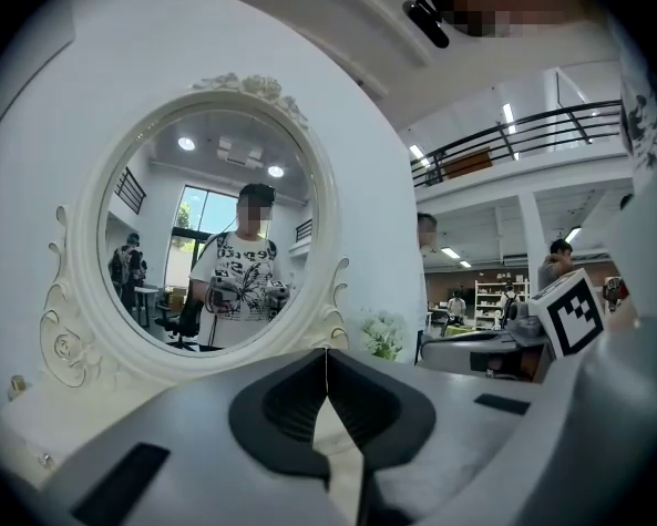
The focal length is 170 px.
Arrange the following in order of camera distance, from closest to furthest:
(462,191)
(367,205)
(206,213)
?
(206,213) → (367,205) → (462,191)

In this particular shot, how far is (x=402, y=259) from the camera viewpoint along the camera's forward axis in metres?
0.69

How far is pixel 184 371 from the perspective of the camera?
0.628ft

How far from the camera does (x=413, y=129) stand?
333.3 centimetres

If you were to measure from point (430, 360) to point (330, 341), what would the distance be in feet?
0.86

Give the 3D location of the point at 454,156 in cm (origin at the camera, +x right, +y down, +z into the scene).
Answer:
(228.7, -194.7, 232.7)

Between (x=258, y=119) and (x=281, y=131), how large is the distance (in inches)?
2.67

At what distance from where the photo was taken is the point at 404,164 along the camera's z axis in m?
0.88

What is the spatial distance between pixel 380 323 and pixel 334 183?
370mm

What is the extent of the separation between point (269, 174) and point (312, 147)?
5.06 inches

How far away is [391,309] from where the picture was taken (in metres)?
0.59

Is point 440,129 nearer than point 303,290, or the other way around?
point 303,290

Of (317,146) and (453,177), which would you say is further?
(453,177)

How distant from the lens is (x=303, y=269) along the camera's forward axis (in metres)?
0.38

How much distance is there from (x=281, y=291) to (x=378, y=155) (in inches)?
27.15

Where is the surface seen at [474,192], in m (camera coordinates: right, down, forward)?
(2.163, -1.066, 1.917)

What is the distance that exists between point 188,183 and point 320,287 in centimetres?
35.0

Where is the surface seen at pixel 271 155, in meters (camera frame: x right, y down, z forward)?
(-0.137, -0.263, 0.358)

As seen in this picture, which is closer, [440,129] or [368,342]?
[368,342]

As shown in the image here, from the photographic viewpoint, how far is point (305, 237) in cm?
38.9

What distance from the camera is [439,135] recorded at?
3.03m

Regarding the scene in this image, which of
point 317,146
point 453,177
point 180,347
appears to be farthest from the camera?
point 453,177

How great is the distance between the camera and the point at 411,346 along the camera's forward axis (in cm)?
72.7
